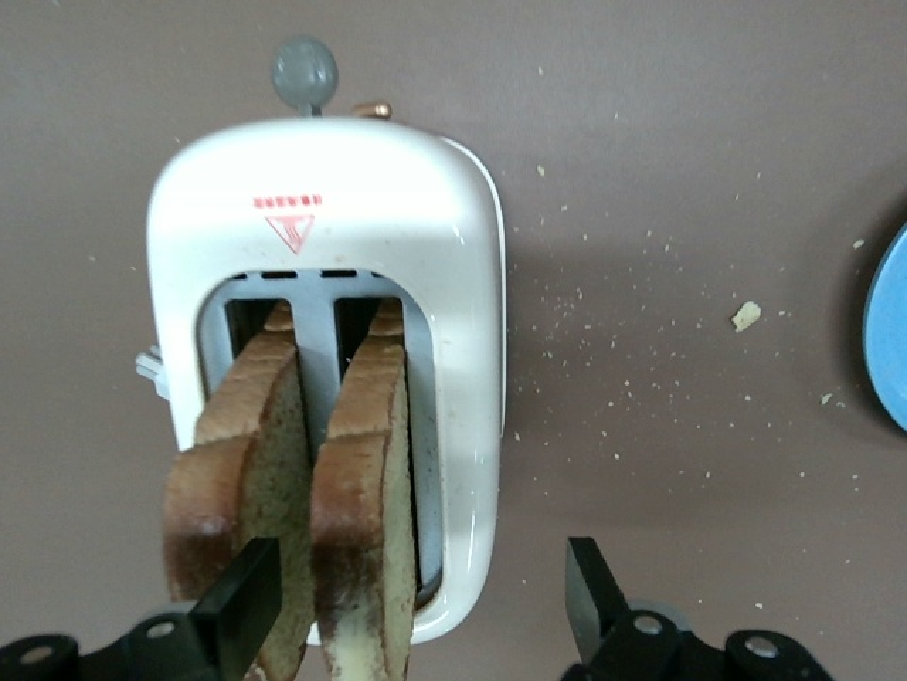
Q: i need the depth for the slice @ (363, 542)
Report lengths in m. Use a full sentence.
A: The picture puts the slice @ (363, 542) at a depth of 0.141 m.
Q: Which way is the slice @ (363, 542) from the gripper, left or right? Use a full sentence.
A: Compared with the jaws, the slice @ (363, 542) is off to the left.
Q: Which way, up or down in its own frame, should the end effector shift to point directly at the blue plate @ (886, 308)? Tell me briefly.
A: It's up in the gripper's frame.
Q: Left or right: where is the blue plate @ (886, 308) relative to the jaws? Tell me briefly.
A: The blue plate is positioned to the gripper's right.
